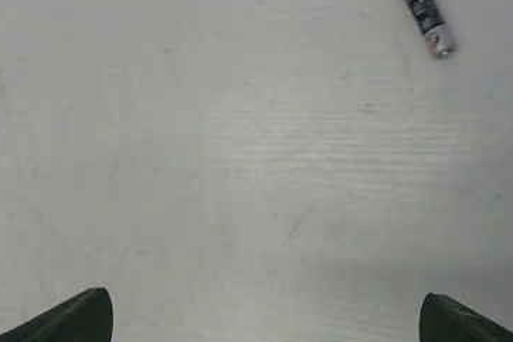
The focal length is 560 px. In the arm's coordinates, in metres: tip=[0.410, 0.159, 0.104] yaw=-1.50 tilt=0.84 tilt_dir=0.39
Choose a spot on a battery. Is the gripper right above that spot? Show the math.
Battery: pixel (437, 33)
Spot straight below the gripper: (343, 259)
Offset right in the image ≈ 0.038 m
Offset up in the image ≈ 0.092 m
Image right, in the arm's axes = (cos(yaw), sin(yaw)) = (cos(-1.50), sin(-1.50)) = (0.071, -0.997)
Image up, in the arm's axes = (-sin(yaw), cos(yaw)) = (0.997, 0.071)
Move = offset right × image right + offset up × image up = 0.038 × (0.071, -0.997) + 0.092 × (0.997, 0.071) = (0.094, -0.031) m
Target = tip + move = (0.410, 0.159) + (0.094, -0.031) = (0.504, 0.128) m
Length of the move = √(0.094² + (-0.031)²) = 0.099 m
Lined up (within 0.02 m)? 0.099 ≥ 0.02, so no
